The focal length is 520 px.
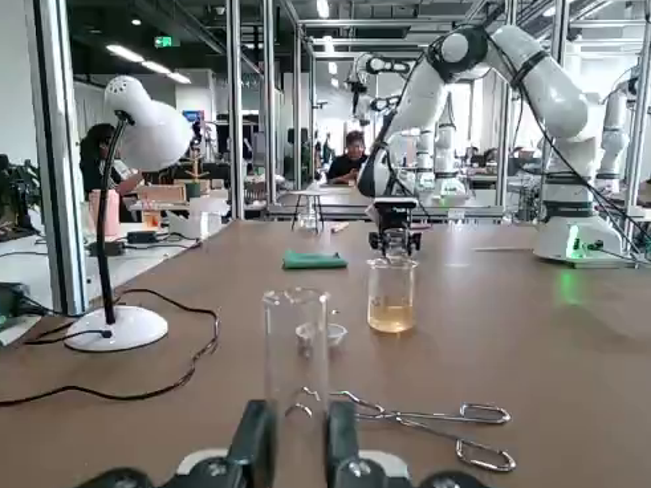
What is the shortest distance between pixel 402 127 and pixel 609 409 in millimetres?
864

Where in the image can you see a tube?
(297, 341)

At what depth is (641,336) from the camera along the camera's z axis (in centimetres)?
73.3

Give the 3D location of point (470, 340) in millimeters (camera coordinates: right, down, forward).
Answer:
(205, 137, 723)

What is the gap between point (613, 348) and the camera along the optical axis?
0.687m

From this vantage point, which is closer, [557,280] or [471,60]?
[557,280]

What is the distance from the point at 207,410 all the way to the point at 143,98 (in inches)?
17.33

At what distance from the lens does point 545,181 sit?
4.122ft

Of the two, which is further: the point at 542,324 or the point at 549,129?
the point at 549,129

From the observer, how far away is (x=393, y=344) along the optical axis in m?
0.706

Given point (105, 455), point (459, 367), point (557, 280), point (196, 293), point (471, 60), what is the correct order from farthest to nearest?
point (471, 60) > point (557, 280) > point (196, 293) > point (459, 367) > point (105, 455)

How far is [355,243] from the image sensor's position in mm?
1526

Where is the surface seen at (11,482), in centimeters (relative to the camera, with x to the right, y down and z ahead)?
(-25.1, 19.1, 40.4)

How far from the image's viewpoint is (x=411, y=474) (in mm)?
411

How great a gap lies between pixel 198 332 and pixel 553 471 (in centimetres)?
51.1

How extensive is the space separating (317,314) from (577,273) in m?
1.139

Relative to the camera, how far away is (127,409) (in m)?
0.522

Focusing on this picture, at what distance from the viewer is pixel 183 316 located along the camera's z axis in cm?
82.9
